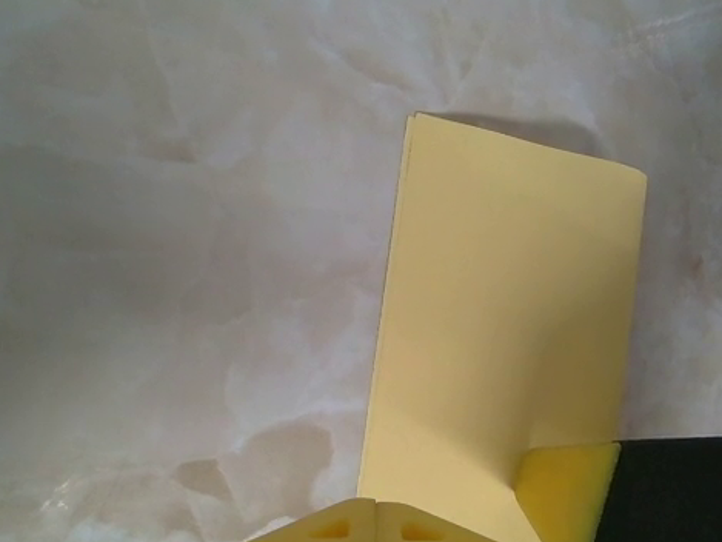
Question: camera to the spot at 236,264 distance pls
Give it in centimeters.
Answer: 13.6 centimeters

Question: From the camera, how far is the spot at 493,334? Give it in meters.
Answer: 0.185 meters

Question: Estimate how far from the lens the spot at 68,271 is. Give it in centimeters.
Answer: 11.5 centimeters

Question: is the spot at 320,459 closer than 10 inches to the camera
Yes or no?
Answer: Yes

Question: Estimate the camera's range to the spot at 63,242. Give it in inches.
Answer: 4.5 inches

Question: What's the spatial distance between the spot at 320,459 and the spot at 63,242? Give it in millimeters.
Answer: 78 millimeters

